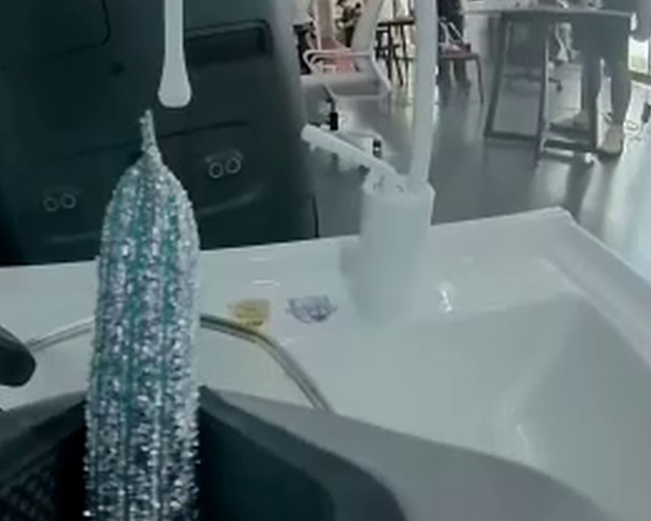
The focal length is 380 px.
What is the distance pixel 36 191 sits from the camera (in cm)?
38.4

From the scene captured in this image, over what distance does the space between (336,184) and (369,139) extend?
17.83 inches

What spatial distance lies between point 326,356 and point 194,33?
1.286 feet

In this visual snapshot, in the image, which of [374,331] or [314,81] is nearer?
[374,331]

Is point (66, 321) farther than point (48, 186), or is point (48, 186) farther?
point (48, 186)

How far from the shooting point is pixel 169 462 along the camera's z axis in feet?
0.236

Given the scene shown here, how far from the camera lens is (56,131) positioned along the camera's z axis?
1.183 ft

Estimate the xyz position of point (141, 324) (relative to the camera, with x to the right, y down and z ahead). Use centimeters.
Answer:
(-3.7, 1.5, 7.3)

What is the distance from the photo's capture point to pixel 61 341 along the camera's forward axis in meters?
0.288

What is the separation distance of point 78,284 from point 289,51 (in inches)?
16.54

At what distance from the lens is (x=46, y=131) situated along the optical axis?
1.164 ft

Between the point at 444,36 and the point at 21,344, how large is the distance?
387.7 centimetres

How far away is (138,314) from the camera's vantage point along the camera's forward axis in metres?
0.073

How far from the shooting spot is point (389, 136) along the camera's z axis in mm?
2710

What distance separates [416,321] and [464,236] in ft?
0.409

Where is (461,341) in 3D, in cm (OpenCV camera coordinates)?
(12.3, 7.2, 36.1)

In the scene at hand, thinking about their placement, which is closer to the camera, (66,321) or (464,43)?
(66,321)

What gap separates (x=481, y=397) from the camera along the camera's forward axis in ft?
1.081

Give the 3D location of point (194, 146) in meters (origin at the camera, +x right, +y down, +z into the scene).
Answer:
(-0.164, -0.149, 0.456)

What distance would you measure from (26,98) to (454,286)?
0.525 metres

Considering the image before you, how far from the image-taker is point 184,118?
433mm

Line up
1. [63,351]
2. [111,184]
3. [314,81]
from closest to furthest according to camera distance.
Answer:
[63,351]
[111,184]
[314,81]

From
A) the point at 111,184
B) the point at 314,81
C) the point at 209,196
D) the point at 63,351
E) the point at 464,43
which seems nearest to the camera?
the point at 63,351
